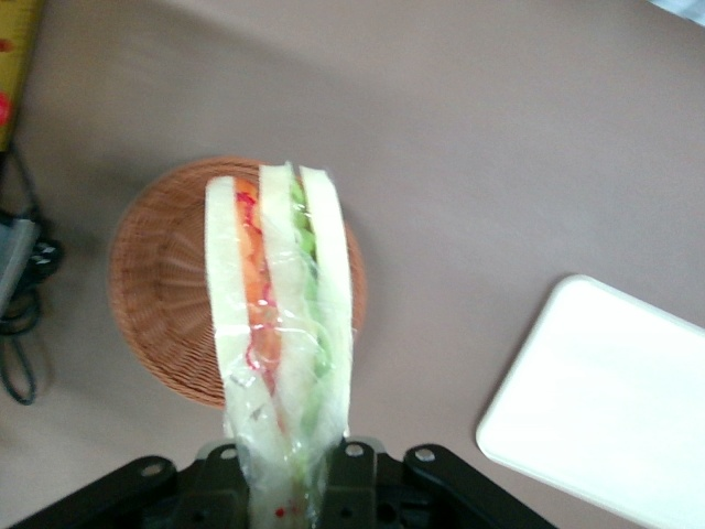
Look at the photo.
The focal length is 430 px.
Q: Depth to the basket at (165, 298), please. (in millimetres) Number only.
A: 532
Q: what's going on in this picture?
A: a black gripper is holding a plastic-wrapped sandwich over a round wicker basket, with a white rectangular object off to the right on a plain greyish surface.
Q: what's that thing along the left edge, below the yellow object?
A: a dark coiled cable
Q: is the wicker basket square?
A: no, it's round
